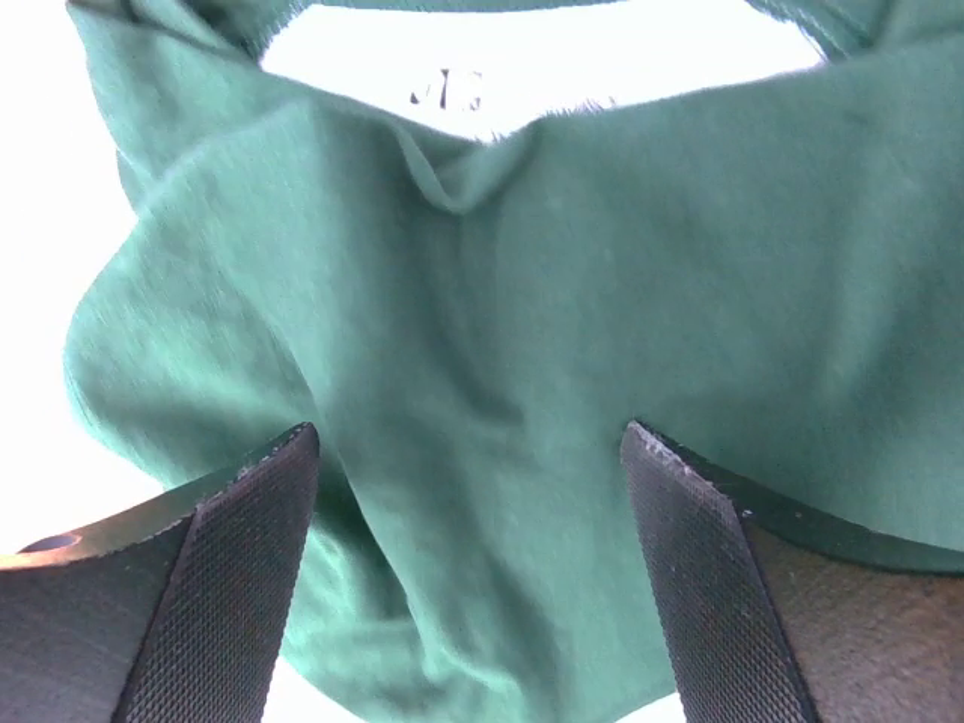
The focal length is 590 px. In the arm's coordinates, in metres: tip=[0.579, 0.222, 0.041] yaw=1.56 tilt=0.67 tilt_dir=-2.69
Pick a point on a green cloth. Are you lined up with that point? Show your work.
Green cloth: at (725, 267)
Where the gripper would land if lowered straight down: (471, 438)
Gap right in the picture: about 0.057 m
Gap up in the picture: about 0.044 m
Picture right, in the arm's axes = (cos(yaw), sin(yaw)) = (cos(1.56), sin(1.56)) = (0.011, 1.000)
Picture up, in the arm's axes = (-sin(yaw), cos(yaw)) = (-1.000, 0.011)
Move = gap right * picture right + gap up * picture up = 0.057 * (0.011, 1.000) + 0.044 * (-1.000, 0.011) = (-0.043, 0.057) m
Target = tip + move = (0.579, 0.222) + (-0.043, 0.057) = (0.536, 0.279) m
Length of the move = sqrt((-0.043)^2 + 0.057^2) = 0.071 m
Lined up (within 0.02 m)? 0.071 >= 0.02, so no
